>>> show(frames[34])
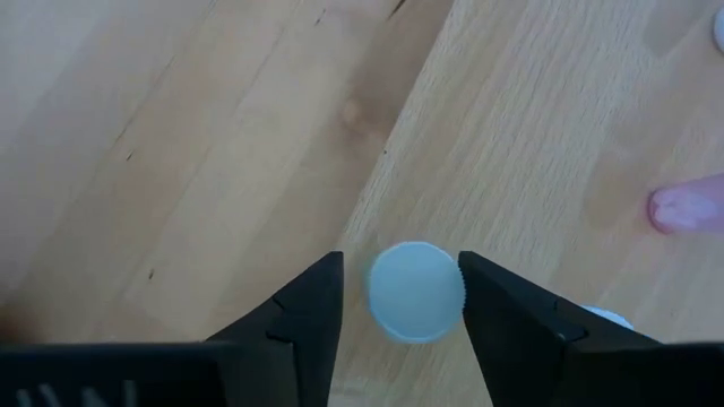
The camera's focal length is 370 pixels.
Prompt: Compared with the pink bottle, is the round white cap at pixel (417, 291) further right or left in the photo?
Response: Left

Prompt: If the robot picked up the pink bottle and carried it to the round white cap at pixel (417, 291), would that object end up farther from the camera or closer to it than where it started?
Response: Closer

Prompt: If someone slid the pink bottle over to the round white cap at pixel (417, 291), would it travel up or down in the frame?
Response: Down

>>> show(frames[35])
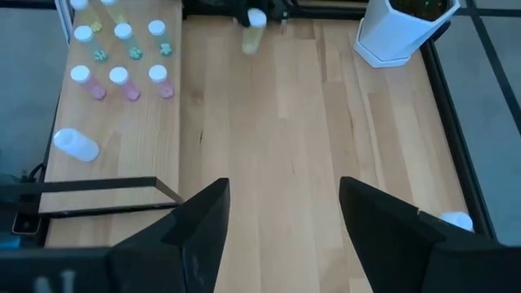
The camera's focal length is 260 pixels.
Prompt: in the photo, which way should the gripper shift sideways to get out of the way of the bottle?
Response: Right

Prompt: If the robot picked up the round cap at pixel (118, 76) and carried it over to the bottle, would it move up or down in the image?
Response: Down

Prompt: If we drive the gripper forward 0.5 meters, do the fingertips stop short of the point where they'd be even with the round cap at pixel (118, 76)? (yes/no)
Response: No

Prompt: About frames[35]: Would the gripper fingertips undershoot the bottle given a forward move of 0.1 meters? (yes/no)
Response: Yes

